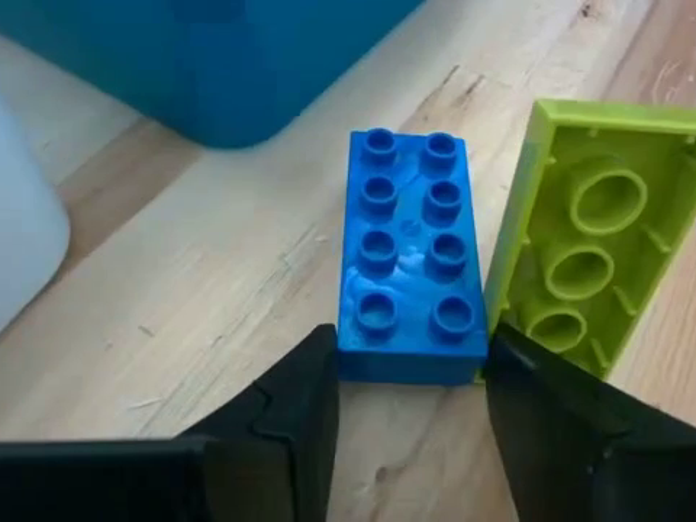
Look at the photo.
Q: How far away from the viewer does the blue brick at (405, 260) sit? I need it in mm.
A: Estimated at 107 mm.
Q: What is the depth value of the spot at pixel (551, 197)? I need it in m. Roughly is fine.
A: 0.09 m from the camera.
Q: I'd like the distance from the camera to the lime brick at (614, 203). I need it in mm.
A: Roughly 84 mm from the viewpoint.
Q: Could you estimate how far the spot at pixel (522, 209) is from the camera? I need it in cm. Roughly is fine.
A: Approximately 8 cm.
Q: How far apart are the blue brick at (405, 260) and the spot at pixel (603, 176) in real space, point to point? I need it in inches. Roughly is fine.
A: Approximately 2 in.
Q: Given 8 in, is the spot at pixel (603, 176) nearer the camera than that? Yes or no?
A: Yes.
